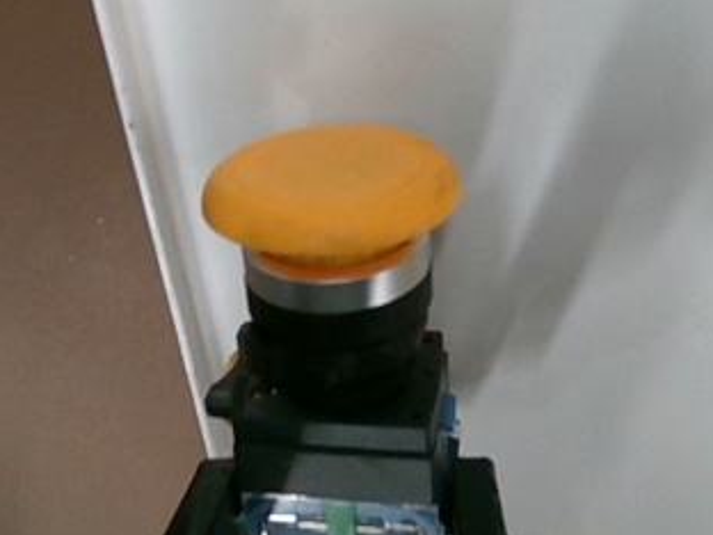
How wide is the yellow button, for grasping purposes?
The width of the yellow button is 3.9 cm.
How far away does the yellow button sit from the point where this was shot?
The camera sees the yellow button at a depth of 13.1 cm.
